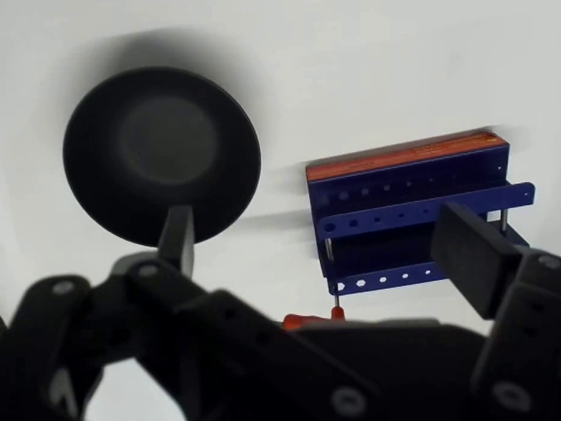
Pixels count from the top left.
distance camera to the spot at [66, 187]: 19.0in
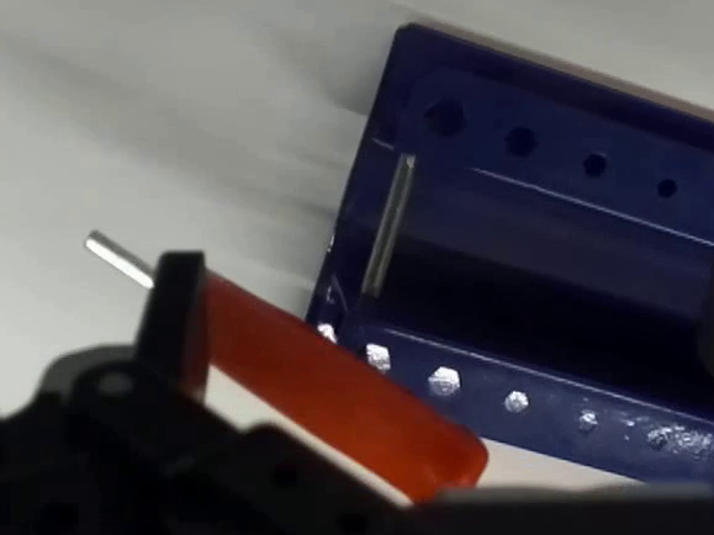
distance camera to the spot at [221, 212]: 14.1in
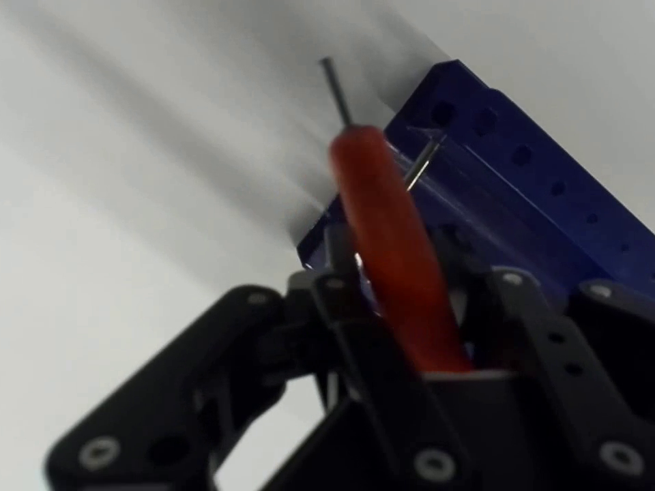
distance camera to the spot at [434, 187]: 10.7in
